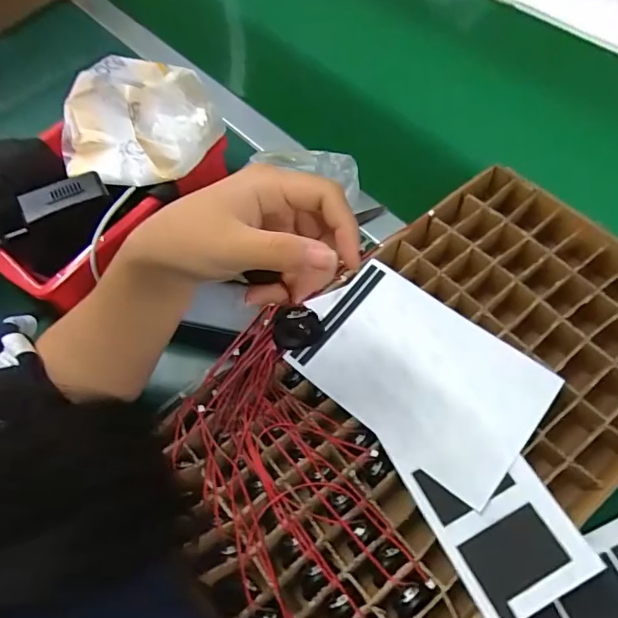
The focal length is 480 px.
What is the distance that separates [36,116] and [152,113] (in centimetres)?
35.6

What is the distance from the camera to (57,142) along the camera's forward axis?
503 mm

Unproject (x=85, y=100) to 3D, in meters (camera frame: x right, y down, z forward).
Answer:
(-0.228, -0.213, 0.487)

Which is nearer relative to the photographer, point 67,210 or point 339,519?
point 339,519

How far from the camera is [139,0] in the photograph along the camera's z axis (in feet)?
3.783

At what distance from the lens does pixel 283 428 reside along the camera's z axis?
0.364 m

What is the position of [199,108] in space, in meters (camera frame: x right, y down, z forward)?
(-0.101, -0.185, 0.438)

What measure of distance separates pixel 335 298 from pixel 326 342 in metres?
0.044

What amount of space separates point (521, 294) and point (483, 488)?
6.56 inches

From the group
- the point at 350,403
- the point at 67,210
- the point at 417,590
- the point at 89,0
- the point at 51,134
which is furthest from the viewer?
the point at 89,0

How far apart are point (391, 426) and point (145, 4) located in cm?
122.6

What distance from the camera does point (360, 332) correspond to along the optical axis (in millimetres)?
404

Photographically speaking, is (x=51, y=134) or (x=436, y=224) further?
(x=51, y=134)

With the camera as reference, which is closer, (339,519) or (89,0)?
(339,519)

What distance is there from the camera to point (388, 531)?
1.067 ft

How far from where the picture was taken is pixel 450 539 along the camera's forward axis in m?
0.319

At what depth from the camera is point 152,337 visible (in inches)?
12.43

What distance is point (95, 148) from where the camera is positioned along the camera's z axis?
493 mm

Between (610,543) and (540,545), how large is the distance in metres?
0.081

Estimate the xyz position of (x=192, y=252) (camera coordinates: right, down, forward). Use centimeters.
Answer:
(-5.8, -2.9, 24.0)

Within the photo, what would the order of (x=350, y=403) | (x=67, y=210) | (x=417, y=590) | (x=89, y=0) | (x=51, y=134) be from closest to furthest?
1. (x=417, y=590)
2. (x=350, y=403)
3. (x=67, y=210)
4. (x=51, y=134)
5. (x=89, y=0)

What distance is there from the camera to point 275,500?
0.340m

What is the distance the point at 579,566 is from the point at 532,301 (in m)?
0.197
